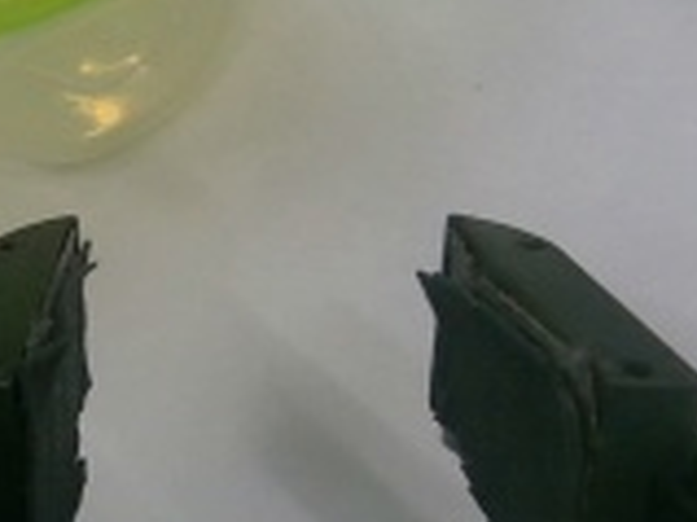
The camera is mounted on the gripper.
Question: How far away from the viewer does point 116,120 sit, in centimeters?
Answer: 16.1cm

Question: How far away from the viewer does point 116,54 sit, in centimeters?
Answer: 16.6cm

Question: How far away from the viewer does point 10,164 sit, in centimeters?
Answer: 15.7cm

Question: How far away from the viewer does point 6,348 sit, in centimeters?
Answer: 7.3cm

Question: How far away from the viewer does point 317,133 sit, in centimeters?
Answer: 16.2cm

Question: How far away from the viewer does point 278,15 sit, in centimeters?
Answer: 17.2cm

